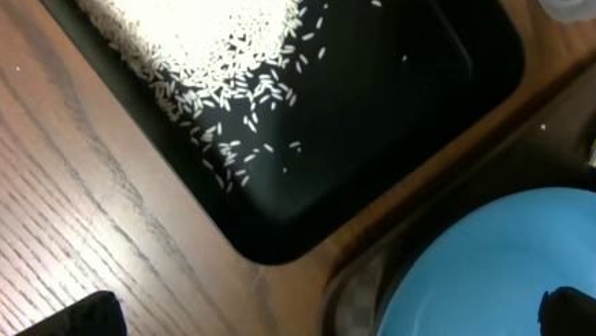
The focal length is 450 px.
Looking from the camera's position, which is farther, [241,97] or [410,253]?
[410,253]

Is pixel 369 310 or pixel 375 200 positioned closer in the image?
pixel 375 200

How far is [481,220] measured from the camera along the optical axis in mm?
259

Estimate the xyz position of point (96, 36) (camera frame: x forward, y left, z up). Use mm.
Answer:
(230, 101, 67)

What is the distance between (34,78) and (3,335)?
137mm

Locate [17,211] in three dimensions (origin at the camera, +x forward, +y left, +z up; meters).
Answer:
(0.242, 0.146, -0.022)

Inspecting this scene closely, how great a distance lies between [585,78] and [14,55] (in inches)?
13.27

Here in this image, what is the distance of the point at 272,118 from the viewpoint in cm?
25.2

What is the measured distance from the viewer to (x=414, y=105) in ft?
0.860

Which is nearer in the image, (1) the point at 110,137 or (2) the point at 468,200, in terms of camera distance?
(1) the point at 110,137

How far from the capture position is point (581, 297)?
0.081m

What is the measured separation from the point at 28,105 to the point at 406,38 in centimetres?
21.0

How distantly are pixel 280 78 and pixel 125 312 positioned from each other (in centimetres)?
15.6

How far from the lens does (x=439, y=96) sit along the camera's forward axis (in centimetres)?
26.3

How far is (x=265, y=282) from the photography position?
10.33 inches

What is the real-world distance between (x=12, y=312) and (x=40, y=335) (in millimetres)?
203

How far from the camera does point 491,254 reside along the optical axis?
10.79 inches

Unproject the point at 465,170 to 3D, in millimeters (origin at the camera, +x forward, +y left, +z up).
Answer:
(271, -105, -1)

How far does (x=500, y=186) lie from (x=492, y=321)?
88 millimetres

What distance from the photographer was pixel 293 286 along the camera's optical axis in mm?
265

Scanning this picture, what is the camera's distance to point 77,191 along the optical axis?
0.245 metres
